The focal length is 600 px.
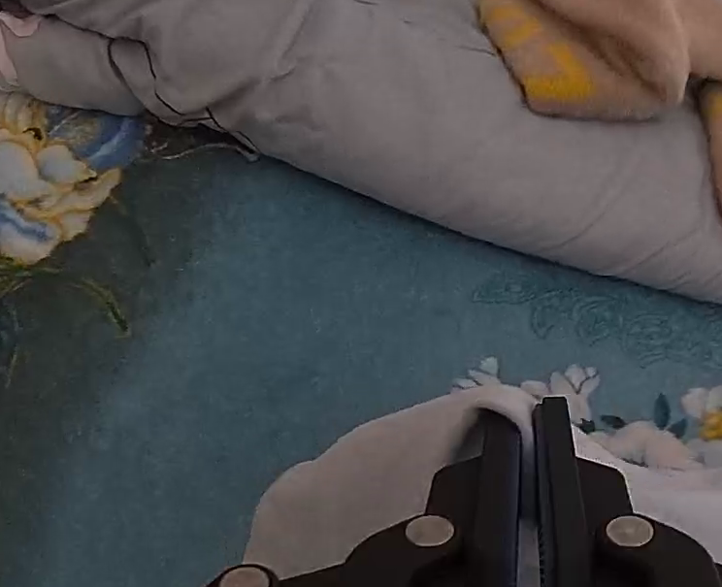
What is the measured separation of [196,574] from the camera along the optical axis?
0.273m

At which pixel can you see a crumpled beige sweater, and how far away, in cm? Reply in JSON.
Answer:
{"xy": [636, 48], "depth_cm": 35.2}

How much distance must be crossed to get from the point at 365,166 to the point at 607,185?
0.156m

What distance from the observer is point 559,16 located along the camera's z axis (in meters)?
0.399

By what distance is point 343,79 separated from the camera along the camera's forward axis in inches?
13.93

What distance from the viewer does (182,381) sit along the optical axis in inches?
12.80

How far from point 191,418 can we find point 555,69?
32.4 centimetres

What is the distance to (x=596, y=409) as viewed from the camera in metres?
0.325

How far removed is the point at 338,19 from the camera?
0.366m

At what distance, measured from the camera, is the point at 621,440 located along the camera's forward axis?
0.315 metres

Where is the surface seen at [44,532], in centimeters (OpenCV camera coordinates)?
(-18.1, 12.8, 27.6)

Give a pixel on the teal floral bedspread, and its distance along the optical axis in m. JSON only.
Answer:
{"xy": [277, 272], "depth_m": 0.363}

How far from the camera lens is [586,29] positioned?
379mm

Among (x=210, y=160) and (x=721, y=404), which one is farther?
(x=210, y=160)

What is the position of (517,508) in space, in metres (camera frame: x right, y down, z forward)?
(0.022, 0.033, 0.084)

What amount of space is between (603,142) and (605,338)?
0.136 metres

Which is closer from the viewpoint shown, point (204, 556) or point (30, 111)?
point (204, 556)

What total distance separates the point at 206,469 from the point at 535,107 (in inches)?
12.04
